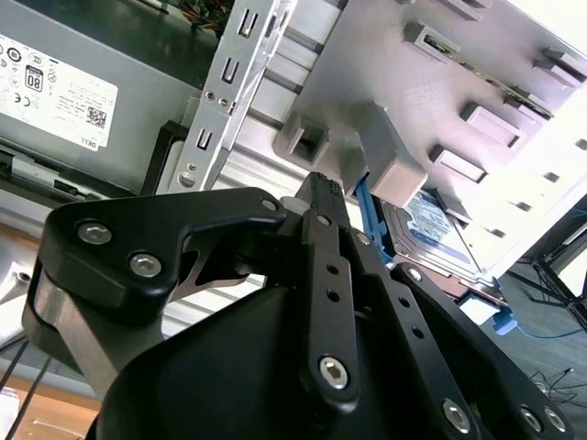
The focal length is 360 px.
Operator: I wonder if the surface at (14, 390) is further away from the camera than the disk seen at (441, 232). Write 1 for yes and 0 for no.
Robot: 1
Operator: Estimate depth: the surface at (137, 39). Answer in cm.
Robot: about 20.9 centimeters
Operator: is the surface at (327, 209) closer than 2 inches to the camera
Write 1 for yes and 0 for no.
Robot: 0
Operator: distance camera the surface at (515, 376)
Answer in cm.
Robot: about 8.7 centimeters
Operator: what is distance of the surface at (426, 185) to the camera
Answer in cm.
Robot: about 37.4 centimeters
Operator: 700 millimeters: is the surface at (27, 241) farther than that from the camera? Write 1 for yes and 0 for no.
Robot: 0
